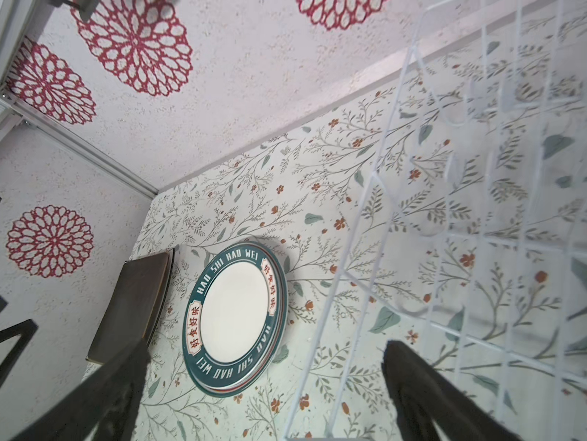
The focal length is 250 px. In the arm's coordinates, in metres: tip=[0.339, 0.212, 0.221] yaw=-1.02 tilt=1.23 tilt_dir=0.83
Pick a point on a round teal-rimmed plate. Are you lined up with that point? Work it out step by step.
Round teal-rimmed plate: at (237, 305)
Spot straight below the gripper: (403, 393)
Error right in the image ≈ -0.202 m
Error up in the image ≈ 0.116 m
Image right, in the arm's axes = (cos(yaw), sin(yaw)) = (cos(-1.02), sin(-1.02)) = (0.523, -0.852)
Image up, in the arm's axes = (-sin(yaw), cos(yaw)) = (0.852, 0.523)
Move = error right × image right + error up × image up = -0.202 × (0.523, -0.852) + 0.116 × (0.852, 0.523) = (-0.007, 0.233) m
Target = tip + move = (0.339, 0.212) + (-0.007, 0.233) = (0.332, 0.445) m
Length of the move = √((-0.007)² + 0.233²) = 0.233 m
Lined up (within 0.02 m)? 0.233 ≥ 0.02, so no
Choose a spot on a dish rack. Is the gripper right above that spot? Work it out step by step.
Dish rack: at (486, 100)
Spot straight below the gripper: (403, 393)
Error right in the image ≈ 0.185 m
Error up in the image ≈ 0.267 m
Image right, in the arm's axes = (cos(yaw), sin(yaw)) = (cos(-1.02), sin(-1.02)) = (0.523, -0.852)
Image up, in the arm's axes = (-sin(yaw), cos(yaw)) = (0.852, 0.523)
Move = error right × image right + error up × image up = 0.185 × (0.523, -0.852) + 0.267 × (0.852, 0.523) = (0.324, -0.018) m
Target = tip + move = (0.339, 0.212) + (0.324, -0.018) = (0.663, 0.194) m
Length of the move = √(0.324² + (-0.018)²) = 0.324 m
Lined up (within 0.02 m)? 0.324 ≥ 0.02, so no
